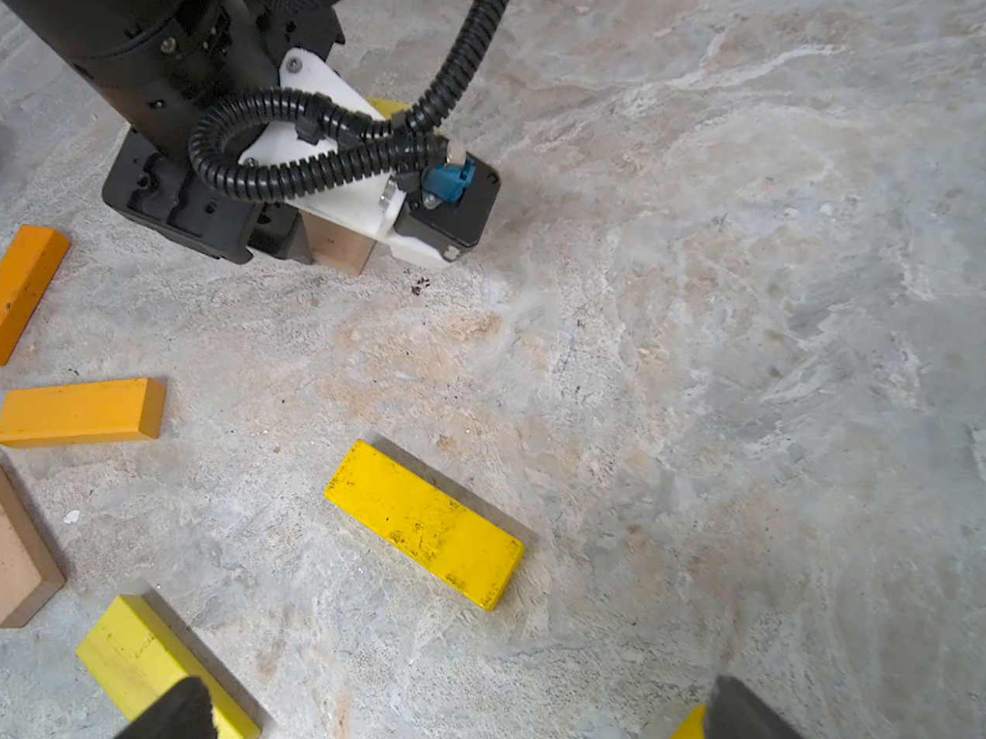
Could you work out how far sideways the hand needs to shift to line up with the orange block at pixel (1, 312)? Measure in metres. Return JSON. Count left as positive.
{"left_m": 0.282}

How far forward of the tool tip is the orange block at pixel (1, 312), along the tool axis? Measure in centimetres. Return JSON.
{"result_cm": 25.1}

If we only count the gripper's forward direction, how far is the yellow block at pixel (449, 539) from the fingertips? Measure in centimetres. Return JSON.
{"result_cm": 11.7}

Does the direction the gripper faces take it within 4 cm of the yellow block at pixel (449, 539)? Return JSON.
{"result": false}

